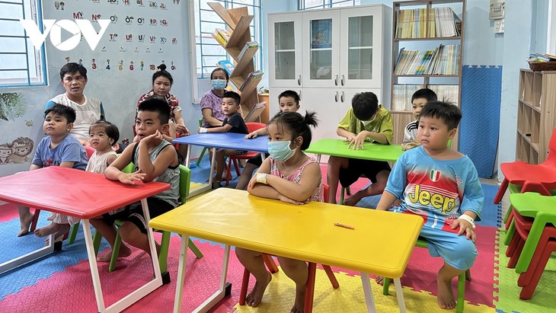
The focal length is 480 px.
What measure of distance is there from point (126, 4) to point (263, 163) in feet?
12.2

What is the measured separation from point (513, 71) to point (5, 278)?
184 inches

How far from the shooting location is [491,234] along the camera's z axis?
3.50m

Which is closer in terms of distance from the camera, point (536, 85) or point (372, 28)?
point (536, 85)

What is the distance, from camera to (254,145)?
390 cm

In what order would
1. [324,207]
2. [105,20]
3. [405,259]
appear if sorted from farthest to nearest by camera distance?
1. [105,20]
2. [324,207]
3. [405,259]

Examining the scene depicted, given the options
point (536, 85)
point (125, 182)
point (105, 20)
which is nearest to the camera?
point (125, 182)

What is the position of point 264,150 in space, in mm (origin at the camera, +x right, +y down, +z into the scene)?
(-103, -47, 3691)

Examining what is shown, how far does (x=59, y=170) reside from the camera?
9.44ft

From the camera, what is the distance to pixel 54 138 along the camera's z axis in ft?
10.9

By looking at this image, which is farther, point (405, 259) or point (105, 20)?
point (105, 20)

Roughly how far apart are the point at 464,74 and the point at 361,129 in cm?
240

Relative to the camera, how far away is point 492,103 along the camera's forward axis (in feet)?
17.8

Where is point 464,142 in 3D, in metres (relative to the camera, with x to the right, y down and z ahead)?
(2.20, -0.17, 5.65)

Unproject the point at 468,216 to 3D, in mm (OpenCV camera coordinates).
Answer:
(887, 280, 2219)

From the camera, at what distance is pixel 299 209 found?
2029 millimetres

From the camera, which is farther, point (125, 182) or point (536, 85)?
point (536, 85)

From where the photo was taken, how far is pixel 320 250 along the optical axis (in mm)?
1604

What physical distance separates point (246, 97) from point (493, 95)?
119 inches

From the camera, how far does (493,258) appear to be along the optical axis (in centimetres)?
307

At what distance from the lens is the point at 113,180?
2623mm

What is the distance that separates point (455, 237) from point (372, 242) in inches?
27.5

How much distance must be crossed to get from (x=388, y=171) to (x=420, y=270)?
1.03 meters
